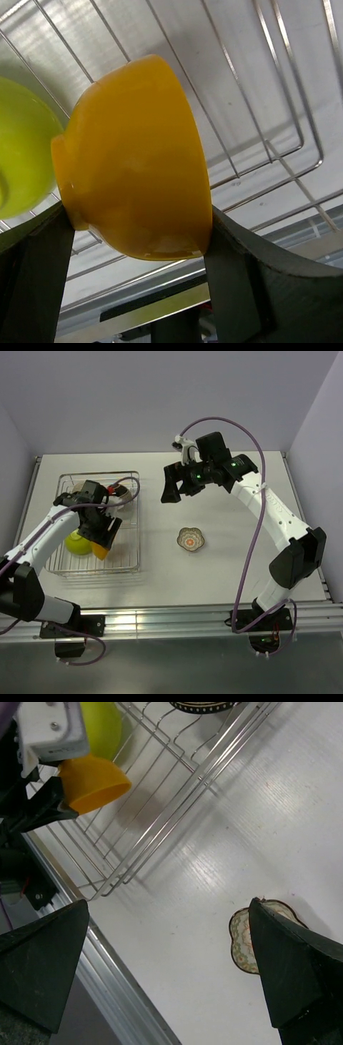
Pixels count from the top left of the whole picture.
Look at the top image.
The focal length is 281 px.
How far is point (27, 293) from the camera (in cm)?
8.7
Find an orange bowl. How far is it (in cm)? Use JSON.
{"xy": [138, 157], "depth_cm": 10.6}
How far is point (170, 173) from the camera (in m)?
0.105
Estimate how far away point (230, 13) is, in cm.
19.8
